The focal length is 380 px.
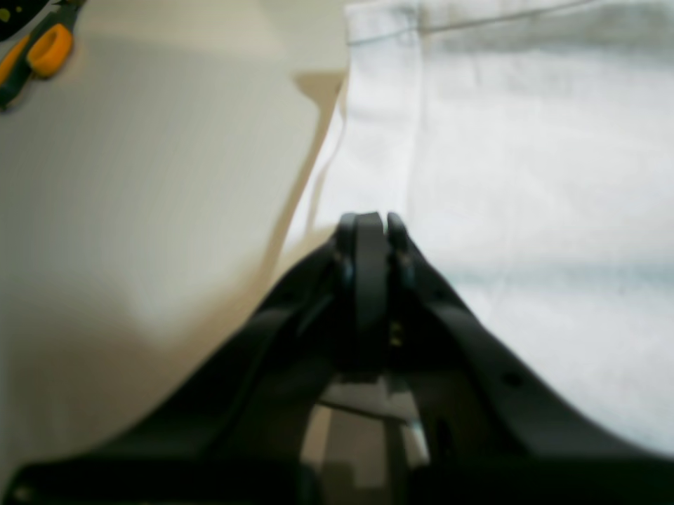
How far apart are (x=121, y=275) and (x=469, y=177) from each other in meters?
0.163

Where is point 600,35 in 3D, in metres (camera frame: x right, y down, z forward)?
(0.098, -0.081, 0.133)

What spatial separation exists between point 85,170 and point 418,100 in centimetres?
20.2

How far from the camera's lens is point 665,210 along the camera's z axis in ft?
0.370

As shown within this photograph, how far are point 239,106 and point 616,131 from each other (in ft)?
0.559

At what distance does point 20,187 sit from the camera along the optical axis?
26.4 cm

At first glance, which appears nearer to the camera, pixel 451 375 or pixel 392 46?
pixel 451 375

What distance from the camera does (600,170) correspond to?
0.407 ft

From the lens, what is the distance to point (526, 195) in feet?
0.420

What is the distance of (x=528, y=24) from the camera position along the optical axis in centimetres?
14.2

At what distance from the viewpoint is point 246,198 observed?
0.174 metres

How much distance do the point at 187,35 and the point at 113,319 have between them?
0.612 feet

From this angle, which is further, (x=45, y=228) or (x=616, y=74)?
(x=45, y=228)

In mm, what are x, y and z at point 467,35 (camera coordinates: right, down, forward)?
(53, -89, 152)

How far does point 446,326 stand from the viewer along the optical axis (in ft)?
0.239

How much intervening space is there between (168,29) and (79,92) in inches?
3.12

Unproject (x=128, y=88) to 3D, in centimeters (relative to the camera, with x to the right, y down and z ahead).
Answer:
(-13.4, -10.6, 25.8)

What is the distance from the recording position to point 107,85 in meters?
0.270

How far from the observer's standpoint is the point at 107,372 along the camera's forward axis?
0.555 feet

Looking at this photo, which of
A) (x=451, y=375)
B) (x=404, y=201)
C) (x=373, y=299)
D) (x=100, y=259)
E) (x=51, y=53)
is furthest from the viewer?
(x=51, y=53)

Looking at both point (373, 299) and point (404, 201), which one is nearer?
point (373, 299)

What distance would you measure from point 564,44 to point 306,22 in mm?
133

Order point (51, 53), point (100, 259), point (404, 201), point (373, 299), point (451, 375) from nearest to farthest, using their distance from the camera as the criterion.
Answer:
point (451, 375) < point (373, 299) < point (404, 201) < point (100, 259) < point (51, 53)
